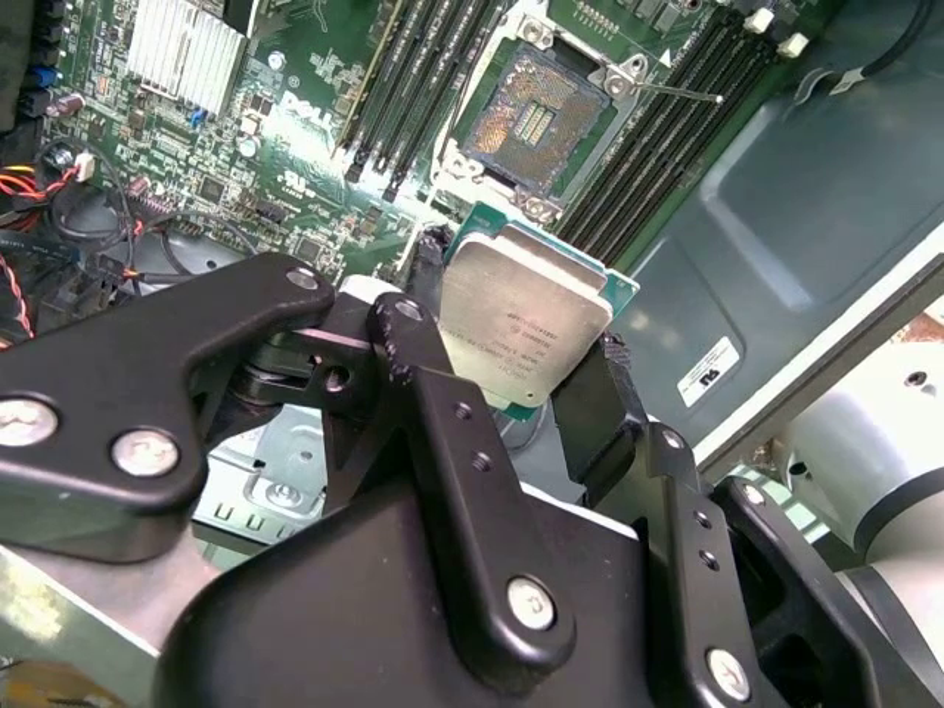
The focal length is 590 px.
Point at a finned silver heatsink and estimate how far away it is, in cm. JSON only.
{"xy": [185, 55], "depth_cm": 26.5}
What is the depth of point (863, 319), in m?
0.176
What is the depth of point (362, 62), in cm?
27.4
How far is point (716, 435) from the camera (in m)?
0.206
